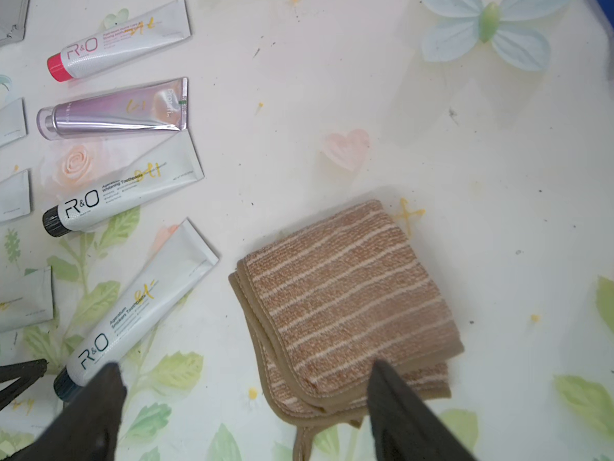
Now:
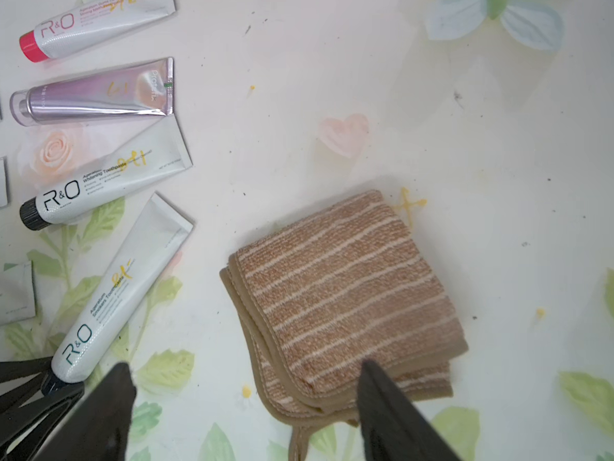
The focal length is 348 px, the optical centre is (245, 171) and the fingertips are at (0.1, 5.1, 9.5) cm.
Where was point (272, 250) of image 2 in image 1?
[278, 255]
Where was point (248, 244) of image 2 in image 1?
[256, 250]
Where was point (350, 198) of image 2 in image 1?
[352, 208]
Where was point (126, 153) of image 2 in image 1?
[143, 166]
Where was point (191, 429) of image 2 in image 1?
[199, 430]
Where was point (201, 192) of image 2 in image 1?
[212, 202]
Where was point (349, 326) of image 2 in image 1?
[350, 329]
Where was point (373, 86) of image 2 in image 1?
[374, 104]
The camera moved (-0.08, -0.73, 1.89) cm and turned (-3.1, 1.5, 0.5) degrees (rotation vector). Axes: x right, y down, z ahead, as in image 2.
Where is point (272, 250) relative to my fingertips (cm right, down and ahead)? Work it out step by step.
Same point in image 1: (278, 255)
Lens distortion: small
Without the rotation = (278, 255) rotated by (3.1, -1.5, -0.5) degrees = (269, 235)
Shift in y = 235 − 250 = -15 px
Pixels from centre = 235 − 171 = 64 px
Depth = (focal length × move down − pixels from centre × move ahead) ÷ shift = (348 × (-0.73) − 64 × 1.89) ÷ (-15) = (-254.04 − 120.96) ÷ (-15) = -375 ÷ (-15) = 25.0 cm
Right of the camera ≈ 1.9 cm
Down from the camera ≈ 5.3 cm
Offset = (right, down, depth) − fingertips = (1.9, 5.3, 25.0) − (0.1, 5.1, 9.5) = (1.8, 0.2, 15.5) cm
Between the fingers? no
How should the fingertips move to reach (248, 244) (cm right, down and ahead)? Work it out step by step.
Same point in image 1: (256, 250)
Lens distortion: small
Without the rotation = (256, 250) rotated by (3.1, -1.5, -0.5) degrees = (247, 230)
Shift in y = 230 − 244 = -14 px
Pixels from centre = 230 − 171 = 59 px
Depth = (focal length × move down − pixels from centre × move ahead) ÷ shift = (348 × (-0.73) − 59 × 1.89) ÷ (-14) = (-254.04 − 111.51) ÷ (-14) = -365.55 ÷ (-14) = 26.1 cm
Right of the camera ≈ 0.2 cm
Down from the camera ≈ 5.1 cm
Offset = (right, down, depth) − fingertips = (0.2, 5.1, 26.1) − (0.1, 5.1, 9.5) = (0.1, 0.0, 16.6) cm
Between the fingers? no
